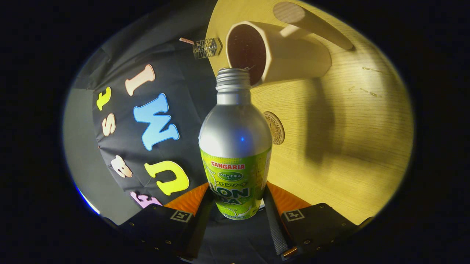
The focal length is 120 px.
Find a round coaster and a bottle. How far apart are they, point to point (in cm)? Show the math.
Round coaster: pixel (275, 127), depth ≈ 29.7 cm
Bottle: pixel (235, 146), depth ≈ 8.1 cm
Gap across the image ≈ 10.3 cm
Depth gap = 29.7 − 8.1 = 21.6 cm
Total distance = √(gap across the image² + depth gap²) = √(10.3² + 21.6²) = 23.9 cm
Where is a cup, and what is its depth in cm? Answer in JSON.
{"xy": [279, 55], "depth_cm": 6.8}
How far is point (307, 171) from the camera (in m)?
0.248
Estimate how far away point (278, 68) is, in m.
0.081
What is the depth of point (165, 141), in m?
0.672
